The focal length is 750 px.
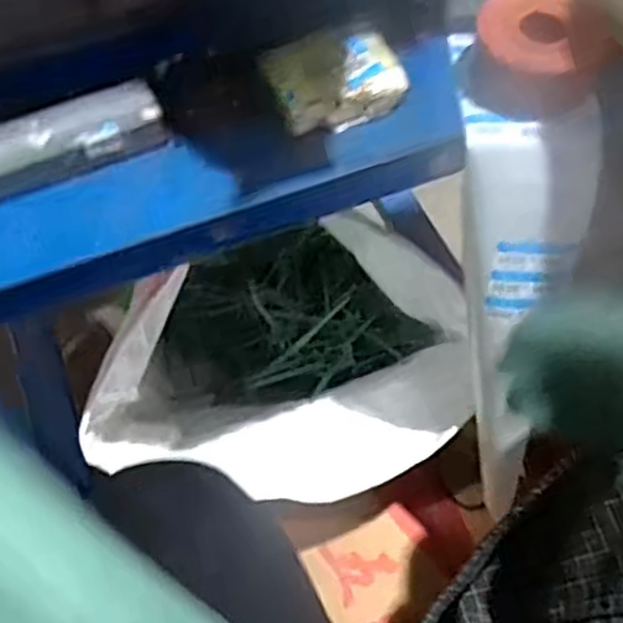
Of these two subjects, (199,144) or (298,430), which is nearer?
(199,144)

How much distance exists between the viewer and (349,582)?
898mm

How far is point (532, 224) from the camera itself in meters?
0.601

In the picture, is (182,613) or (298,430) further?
(298,430)

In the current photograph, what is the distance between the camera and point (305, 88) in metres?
0.573

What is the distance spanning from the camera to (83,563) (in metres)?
0.248

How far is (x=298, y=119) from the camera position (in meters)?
0.564

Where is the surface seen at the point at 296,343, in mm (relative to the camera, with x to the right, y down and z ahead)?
(-21, 43, 1021)

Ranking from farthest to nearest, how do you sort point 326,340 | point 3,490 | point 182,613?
1. point 326,340
2. point 182,613
3. point 3,490

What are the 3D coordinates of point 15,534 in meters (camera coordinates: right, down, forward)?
(-0.089, 0.067, 0.228)

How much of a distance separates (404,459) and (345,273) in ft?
1.249

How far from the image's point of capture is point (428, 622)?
28.04 inches

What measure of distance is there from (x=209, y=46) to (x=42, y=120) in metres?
0.145

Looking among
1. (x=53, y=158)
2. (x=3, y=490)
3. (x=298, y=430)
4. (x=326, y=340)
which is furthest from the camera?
(x=326, y=340)

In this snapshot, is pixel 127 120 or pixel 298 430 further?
pixel 298 430

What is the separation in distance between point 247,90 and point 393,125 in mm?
120

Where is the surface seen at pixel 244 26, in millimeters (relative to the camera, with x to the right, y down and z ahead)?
(-53, -225, 599)

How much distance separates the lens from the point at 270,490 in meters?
0.792

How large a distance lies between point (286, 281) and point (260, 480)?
0.374 metres

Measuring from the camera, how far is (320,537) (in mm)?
946

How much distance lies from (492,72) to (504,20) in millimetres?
41

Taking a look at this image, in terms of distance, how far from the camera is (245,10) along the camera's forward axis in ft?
1.949

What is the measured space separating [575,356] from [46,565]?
196 mm
